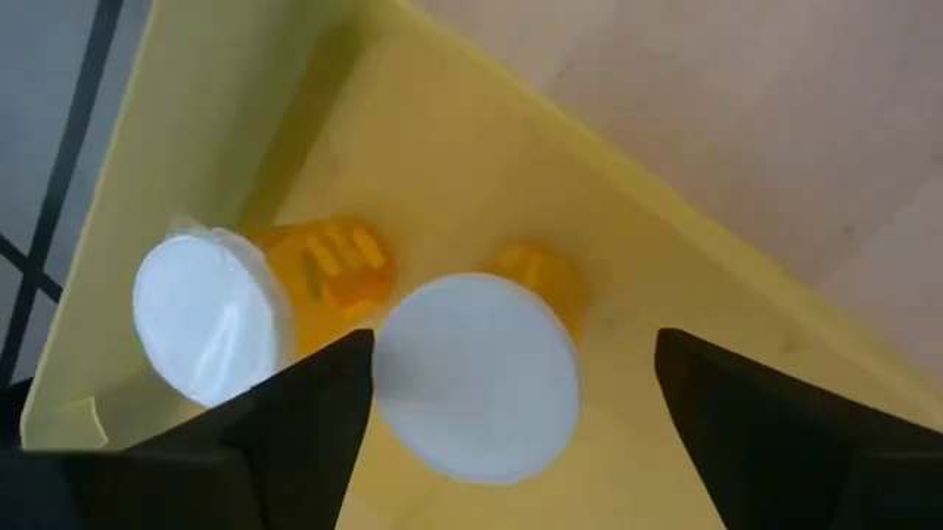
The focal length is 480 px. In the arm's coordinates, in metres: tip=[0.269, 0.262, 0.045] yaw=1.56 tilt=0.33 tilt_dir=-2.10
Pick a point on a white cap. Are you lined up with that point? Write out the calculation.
White cap: at (476, 376)
Where the gripper would land: (519, 352)
Gap right in the picture ≈ -0.005 m
Gap up in the picture ≈ 0.001 m
Picture right, in the arm's axes = (cos(yaw), sin(yaw)) = (cos(1.56), sin(1.56)) = (0.011, 1.000)
Picture up, in the arm's axes = (-sin(yaw), cos(yaw)) = (-1.000, 0.011)
Move = gap right × picture right + gap up × picture up = -0.005 × (0.011, 1.000) + 0.001 × (-1.000, 0.011) = (-0.001, -0.005) m
Goal = tip + move = (0.269, 0.262) + (-0.001, -0.005) = (0.268, 0.257) m
Distance to move = √((-0.001)² + (-0.005)²) = 0.005 m
Lined up (within 0.02 m)? 0.005 < 0.02, so yes
